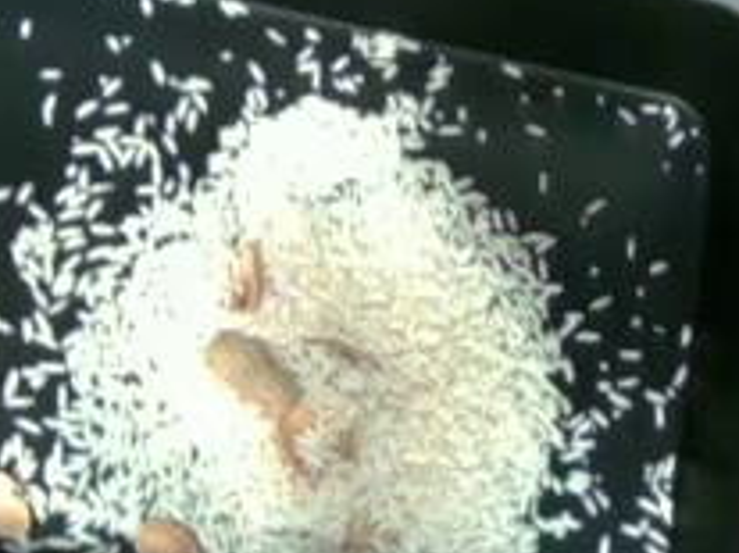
How far does pixel (276, 198) lie from the point of view of this shot? In millimeters, please. Roughly is fine. Write numbers in words. Answer: Three hundred twenty-eight millimetres
Where along the depth axis is pixel (91, 522), counting from the camera? In millimeters, please. Roughly is fine. Write numbers in words. Answer: Three hundred two millimetres
what depth is pixel (537, 258) at
In millimeters, please. Roughly is fine. Write numbers in words. Answer: Three hundred twenty-four millimetres
Give me the direct distance from pixel (276, 198) to pixel (91, 522). In millimeters, please. Roughly is fine. Write numbers in words. Answer: Ninety-three millimetres
Could you tell me how far apart pixel (676, 247) and pixel (237, 198) really are? In millimeters, please. Roughly is fine. Write numbers in words. Answer: One hundred twenty-two millimetres
